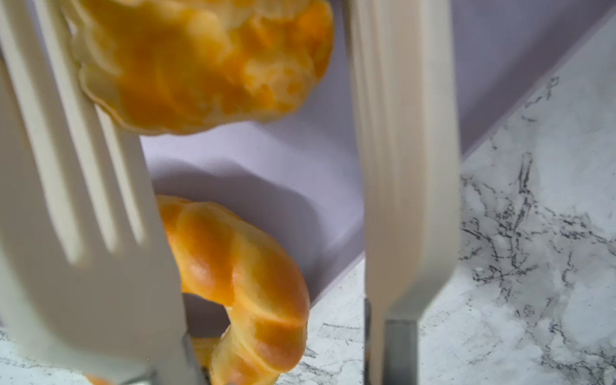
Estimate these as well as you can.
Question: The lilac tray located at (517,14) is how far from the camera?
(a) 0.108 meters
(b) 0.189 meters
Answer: a

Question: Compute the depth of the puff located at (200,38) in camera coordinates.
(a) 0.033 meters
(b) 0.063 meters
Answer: b

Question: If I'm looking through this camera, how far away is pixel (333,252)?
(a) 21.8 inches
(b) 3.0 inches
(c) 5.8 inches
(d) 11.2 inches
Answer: c

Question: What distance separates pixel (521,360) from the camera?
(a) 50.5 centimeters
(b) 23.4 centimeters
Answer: b

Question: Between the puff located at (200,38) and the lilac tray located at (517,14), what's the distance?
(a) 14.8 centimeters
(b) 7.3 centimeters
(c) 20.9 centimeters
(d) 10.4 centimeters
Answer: d

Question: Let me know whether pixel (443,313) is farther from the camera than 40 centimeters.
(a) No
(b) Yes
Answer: a

